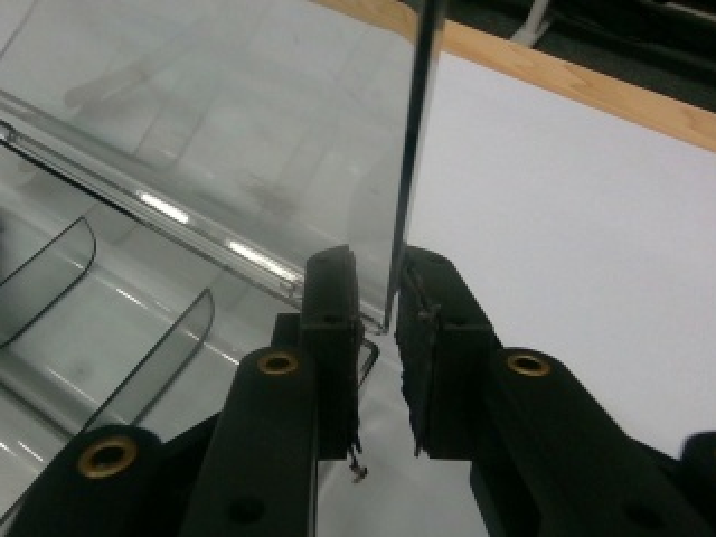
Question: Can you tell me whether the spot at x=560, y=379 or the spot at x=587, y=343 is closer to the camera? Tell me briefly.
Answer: The spot at x=560, y=379 is closest.

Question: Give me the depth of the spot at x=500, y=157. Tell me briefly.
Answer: Estimated at 10.1 inches.

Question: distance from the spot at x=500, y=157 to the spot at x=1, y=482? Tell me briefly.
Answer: My estimate is 9.8 inches.

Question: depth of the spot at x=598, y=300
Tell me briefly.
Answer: Somewhere near 8.3 inches.

